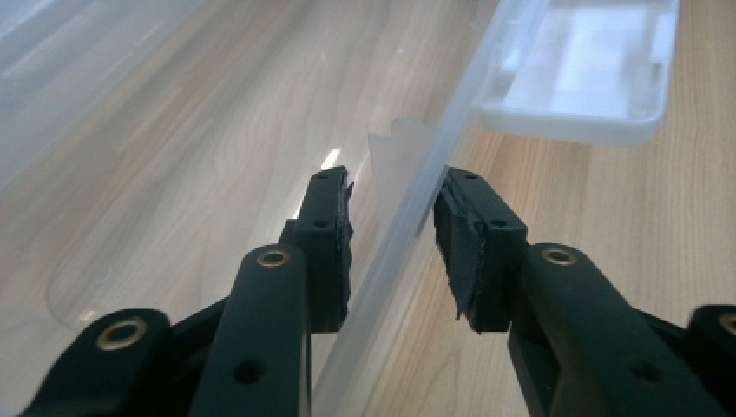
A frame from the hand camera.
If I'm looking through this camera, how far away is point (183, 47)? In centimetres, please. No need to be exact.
29 centimetres.
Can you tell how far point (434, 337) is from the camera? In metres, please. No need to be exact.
0.16 metres.
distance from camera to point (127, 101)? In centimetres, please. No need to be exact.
26 centimetres.
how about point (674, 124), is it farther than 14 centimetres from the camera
Yes.
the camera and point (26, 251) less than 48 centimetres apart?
Yes.
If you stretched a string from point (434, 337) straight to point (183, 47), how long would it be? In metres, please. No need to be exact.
0.28 metres.
